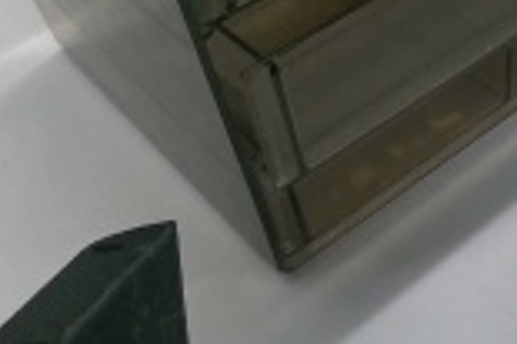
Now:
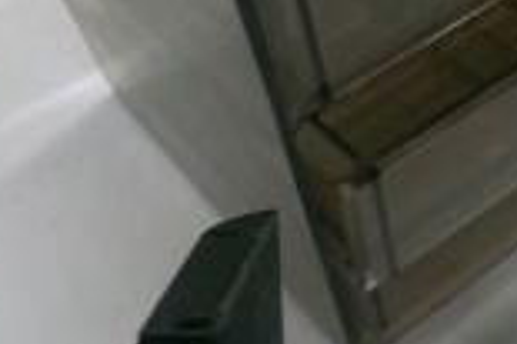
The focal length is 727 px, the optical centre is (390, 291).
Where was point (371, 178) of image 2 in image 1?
[272, 73]
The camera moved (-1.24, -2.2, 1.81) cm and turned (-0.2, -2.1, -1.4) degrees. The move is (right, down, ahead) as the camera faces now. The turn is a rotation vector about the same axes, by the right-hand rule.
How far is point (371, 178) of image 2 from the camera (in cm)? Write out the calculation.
Same point in image 1: (272, 73)
Lens distortion: small
Without the rotation = (272, 73) rotated by (0.2, 2.1, 1.4) degrees = (304, 69)
Disparity in y = 69 - 178 = -109 px
Pixels from centre = 69 - 291 = -222 px
Depth = (focal length × move down - pixels from centre × move ahead) / disparity = (727 × (-2.2) - (-222) × 1.81) / (-109) = (-1599.4 - (-401.82)) / (-109) = -1197.58 / (-109) = 11.0 cm
